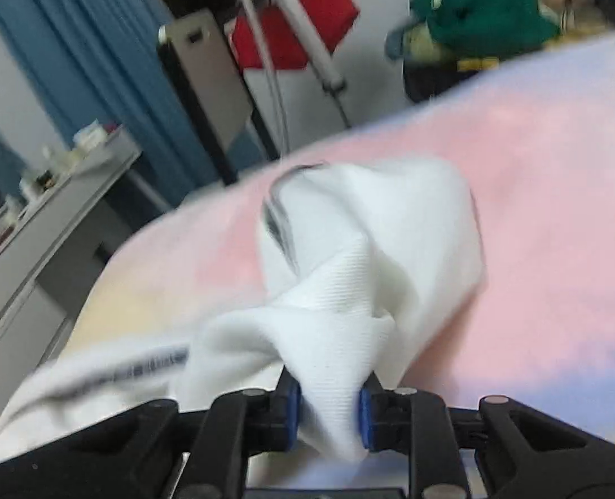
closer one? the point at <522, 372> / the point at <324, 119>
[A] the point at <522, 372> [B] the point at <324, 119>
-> [A] the point at <522, 372>
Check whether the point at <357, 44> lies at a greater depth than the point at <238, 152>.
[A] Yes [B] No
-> [B] No
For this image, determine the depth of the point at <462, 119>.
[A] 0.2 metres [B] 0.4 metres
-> [B] 0.4 metres
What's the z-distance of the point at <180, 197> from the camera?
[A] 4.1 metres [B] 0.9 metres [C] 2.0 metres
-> [C] 2.0 metres
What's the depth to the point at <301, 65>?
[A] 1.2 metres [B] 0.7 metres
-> [A] 1.2 metres
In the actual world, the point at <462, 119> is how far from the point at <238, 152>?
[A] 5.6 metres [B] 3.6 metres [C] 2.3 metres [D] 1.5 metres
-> [D] 1.5 metres
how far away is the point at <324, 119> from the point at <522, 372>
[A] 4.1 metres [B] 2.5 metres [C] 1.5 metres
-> [C] 1.5 metres
